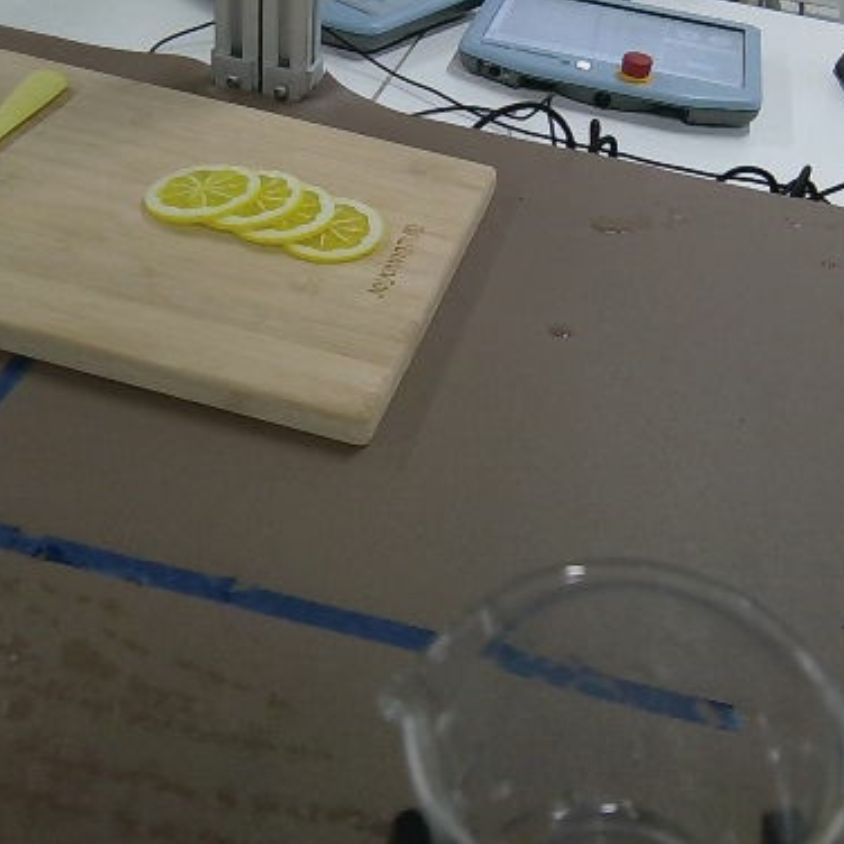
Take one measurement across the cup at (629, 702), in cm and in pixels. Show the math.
True span: about 16.4 cm
Edge pixels: (382, 702), (842, 702)
Apparent span = 842 - 382 = 460 px
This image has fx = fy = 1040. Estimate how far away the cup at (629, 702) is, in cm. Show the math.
Depth = focal length * true span / apparent span = 1040 * 16.4 / 460 = 37.1 cm
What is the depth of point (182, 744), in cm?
33.0
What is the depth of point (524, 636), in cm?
37.7
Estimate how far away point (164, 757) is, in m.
0.326
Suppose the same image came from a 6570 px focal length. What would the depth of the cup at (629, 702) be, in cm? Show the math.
Depth = focal length * true span / apparent span = 6570 * 16.4 / 460 = 234.2 cm
